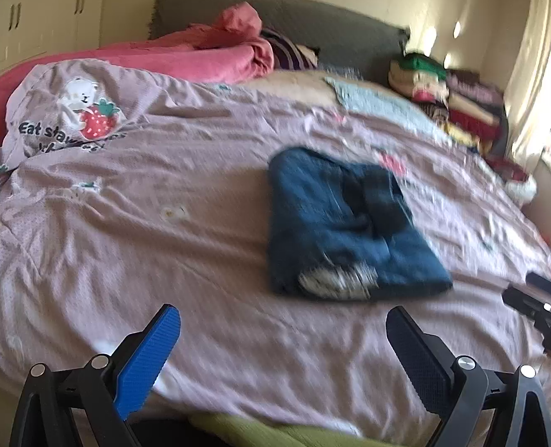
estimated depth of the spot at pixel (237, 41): 0.957 metres
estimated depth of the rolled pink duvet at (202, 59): 0.658 metres
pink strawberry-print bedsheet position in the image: (169, 230)
